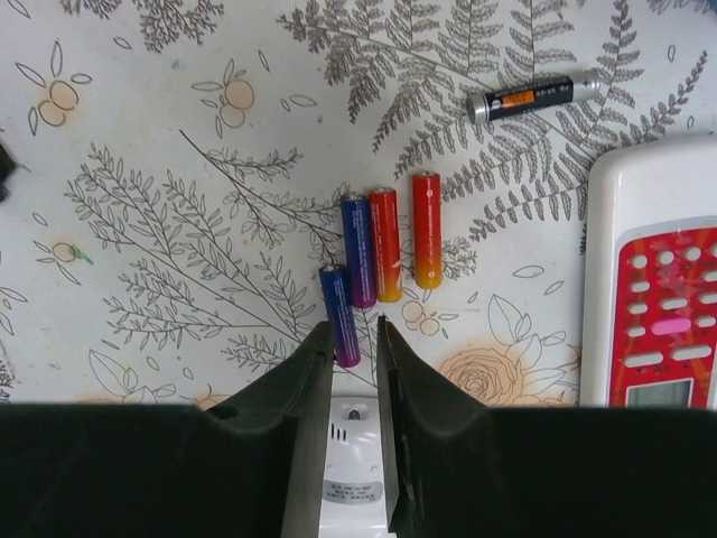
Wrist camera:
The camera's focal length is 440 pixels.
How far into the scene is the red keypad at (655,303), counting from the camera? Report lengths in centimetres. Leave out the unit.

16.4

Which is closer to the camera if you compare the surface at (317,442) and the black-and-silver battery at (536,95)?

surface at (317,442)

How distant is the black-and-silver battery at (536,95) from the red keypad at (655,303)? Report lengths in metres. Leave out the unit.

0.090

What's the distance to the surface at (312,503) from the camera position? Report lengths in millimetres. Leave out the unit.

90

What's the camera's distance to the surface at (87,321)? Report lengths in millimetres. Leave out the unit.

181

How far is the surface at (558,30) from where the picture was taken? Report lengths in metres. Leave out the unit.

0.146

